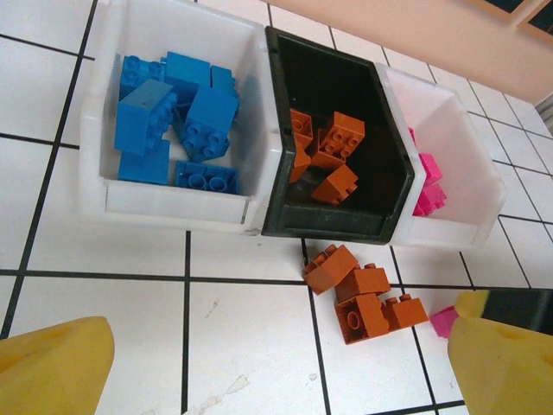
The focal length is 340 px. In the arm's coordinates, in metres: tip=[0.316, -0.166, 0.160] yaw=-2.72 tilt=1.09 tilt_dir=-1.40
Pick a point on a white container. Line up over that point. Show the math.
White container: at (144, 29)
Where the gripper would land: (175, 386)
Gap right in the image ≈ -0.075 m
Gap up in the image ≈ 0.254 m
Image right, in the arm's axes = (cos(yaw), sin(yaw)) = (cos(-2.72), sin(-2.72)) = (-0.912, -0.409)
Image up, in the arm's axes = (-sin(yaw), cos(yaw)) = (0.409, -0.912)
Move = gap right × image right + gap up × image up = -0.075 × (-0.912, -0.409) + 0.254 × (0.409, -0.912) = (0.172, -0.201) m
Goal = tip + move = (0.316, -0.166) + (0.172, -0.201) = (0.488, -0.367) m
Distance to move = √(0.172² + (-0.201)²) = 0.265 m
Already lined up (within 0.02 m)? 0.265 ≥ 0.02, so no
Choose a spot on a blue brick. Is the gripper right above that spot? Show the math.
Blue brick: at (149, 169)
Where the gripper would land: (175, 386)
Gap right in the image ≈ -0.045 m
Gap up in the image ≈ 0.130 m
Image right, in the arm's axes = (cos(yaw), sin(yaw)) = (cos(-2.72), sin(-2.72)) = (-0.912, -0.409)
Image up, in the arm's axes = (-sin(yaw), cos(yaw)) = (0.409, -0.912)
Move = gap right × image right + gap up × image up = -0.045 × (-0.912, -0.409) + 0.130 × (0.409, -0.912) = (0.094, -0.100) m
Goal = tip + move = (0.316, -0.166) + (0.094, -0.100) = (0.410, -0.266) m
Distance to move = √(0.094² + (-0.100)²) = 0.137 m
Lined up (within 0.02 m)? 0.137 ≥ 0.02, so no
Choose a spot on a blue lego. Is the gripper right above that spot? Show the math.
Blue lego: at (144, 112)
Where the gripper would land: (175, 386)
Gap right in the image ≈ -0.055 m
Gap up in the image ≈ 0.142 m
Image right, in the arm's axes = (cos(yaw), sin(yaw)) = (cos(-2.72), sin(-2.72)) = (-0.912, -0.409)
Image up, in the arm's axes = (-sin(yaw), cos(yaw)) = (0.409, -0.912)
Move = gap right × image right + gap up × image up = -0.055 × (-0.912, -0.409) + 0.142 × (0.409, -0.912) = (0.108, -0.107) m
Goal = tip + move = (0.316, -0.166) + (0.108, -0.107) = (0.424, -0.273) m
Distance to move = √(0.108² + (-0.107)²) = 0.152 m
Lined up (within 0.02 m)? 0.152 ≥ 0.02, so no
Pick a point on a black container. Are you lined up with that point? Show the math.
Black container: at (320, 81)
Where the gripper would land: (175, 386)
Gap right in the image ≈ 0.092 m
Gap up in the image ≈ 0.276 m
Image right, in the arm's axes = (cos(yaw), sin(yaw)) = (cos(-2.72), sin(-2.72)) = (-0.912, -0.409)
Image up, in the arm's axes = (-sin(yaw), cos(yaw)) = (0.409, -0.912)
Move = gap right × image right + gap up × image up = 0.092 × (-0.912, -0.409) + 0.276 × (0.409, -0.912) = (0.029, -0.289) m
Goal = tip + move = (0.316, -0.166) + (0.029, -0.289) = (0.345, -0.455) m
Distance to move = √(0.029² + (-0.289)²) = 0.290 m
Lined up (within 0.02 m)? 0.290 ≥ 0.02, so no
